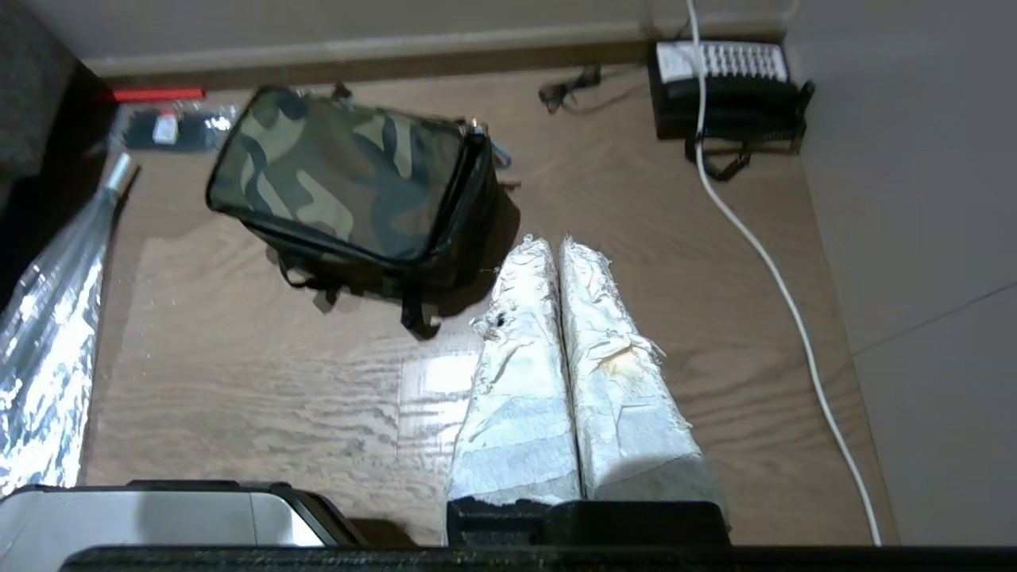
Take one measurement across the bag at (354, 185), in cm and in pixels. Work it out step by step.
Real span ≈ 26.9 cm
Edge pixels: (327, 289), (375, 108)
Span in pixels = sqrt((375 - 327)^2 + (289 - 108)^2) = 187 px
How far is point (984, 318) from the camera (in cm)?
46.6
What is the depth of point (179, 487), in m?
0.424
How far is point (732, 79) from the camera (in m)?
0.751
